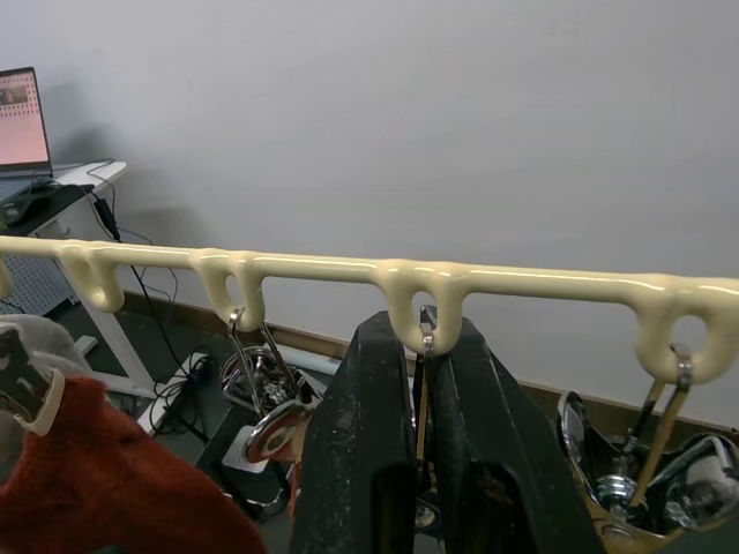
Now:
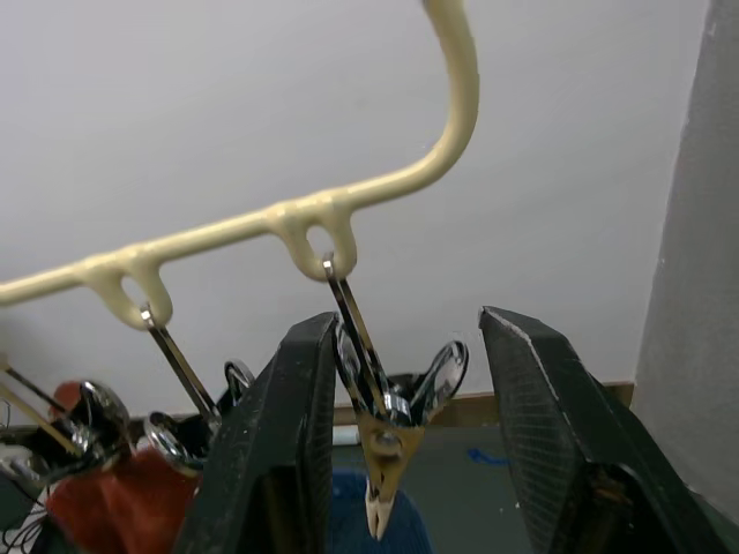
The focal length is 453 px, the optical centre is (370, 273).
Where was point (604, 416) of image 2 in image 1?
on the gripper
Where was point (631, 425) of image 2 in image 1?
on the gripper
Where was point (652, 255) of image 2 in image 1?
out of view
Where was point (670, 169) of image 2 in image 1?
out of view
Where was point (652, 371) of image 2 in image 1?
out of view
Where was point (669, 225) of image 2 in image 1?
out of view
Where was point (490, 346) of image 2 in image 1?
on the gripper
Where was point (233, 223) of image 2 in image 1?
moved
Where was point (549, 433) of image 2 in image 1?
on the gripper
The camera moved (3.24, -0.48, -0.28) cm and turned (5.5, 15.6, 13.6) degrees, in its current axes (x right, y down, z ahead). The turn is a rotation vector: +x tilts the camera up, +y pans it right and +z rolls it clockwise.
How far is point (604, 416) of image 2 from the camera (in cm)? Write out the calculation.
Same point in image 1: it moves with the camera, so can't triangulate
Estimated depth ≈ 6.4 cm
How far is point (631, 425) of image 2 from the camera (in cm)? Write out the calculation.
Same point in image 1: it moves with the camera, so can't triangulate
Estimated depth ≈ 6.3 cm
